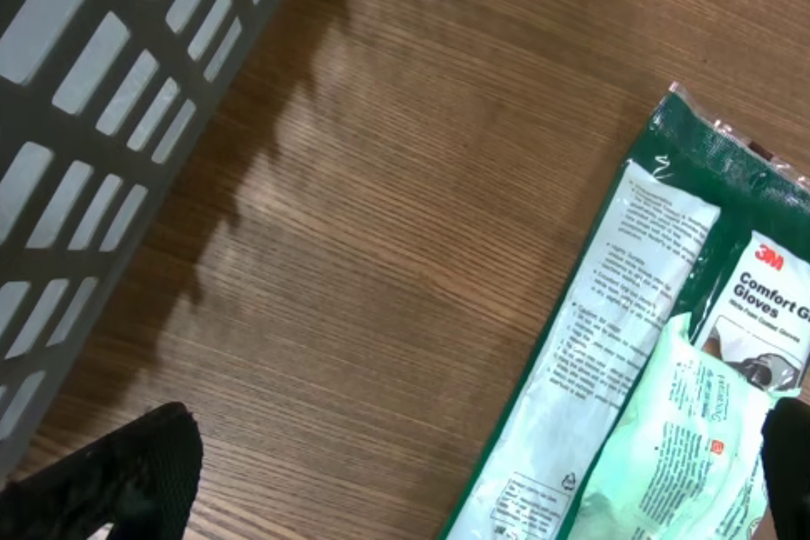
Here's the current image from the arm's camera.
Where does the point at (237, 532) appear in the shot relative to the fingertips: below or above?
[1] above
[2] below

[2] below

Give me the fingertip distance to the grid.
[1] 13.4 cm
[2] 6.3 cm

[1] 13.4 cm

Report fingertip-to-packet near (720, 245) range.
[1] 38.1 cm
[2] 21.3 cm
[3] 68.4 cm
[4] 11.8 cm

[2] 21.3 cm

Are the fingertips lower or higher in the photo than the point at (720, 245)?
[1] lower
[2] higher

[1] lower

